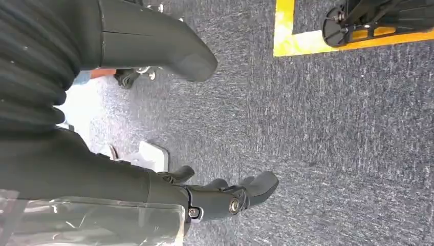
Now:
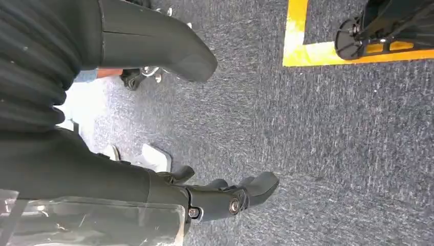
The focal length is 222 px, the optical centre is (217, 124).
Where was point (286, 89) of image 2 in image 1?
[278, 79]
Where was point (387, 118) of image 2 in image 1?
[374, 101]
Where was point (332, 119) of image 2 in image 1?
[323, 105]
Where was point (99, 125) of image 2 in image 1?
[94, 125]
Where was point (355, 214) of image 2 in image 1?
[348, 196]
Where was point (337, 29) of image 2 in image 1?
[324, 17]
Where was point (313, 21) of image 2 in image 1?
[301, 11]
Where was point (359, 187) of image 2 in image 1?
[350, 169]
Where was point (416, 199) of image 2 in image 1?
[403, 177]
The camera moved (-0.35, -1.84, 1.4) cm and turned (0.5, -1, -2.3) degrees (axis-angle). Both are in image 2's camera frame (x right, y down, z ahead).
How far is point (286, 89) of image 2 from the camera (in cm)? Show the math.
Same point in image 1: (278, 79)
Lens distortion: small
Without the rotation = (278, 79) rotated by (-0.5, 1, 2.3) degrees = (284, 83)
Parallax in y = 83 - 89 = -6 px, too small to triangulate
Depth by eye ~ 60.3 cm
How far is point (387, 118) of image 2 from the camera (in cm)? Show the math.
Same point in image 1: (374, 101)
Lens distortion: small
Without the rotation = (374, 101) rotated by (-0.5, 1, 2.3) degrees = (381, 109)
Parallax in y = 109 - 118 = -9 px, too small to triangulate
Depth by eye ~ 45.0 cm
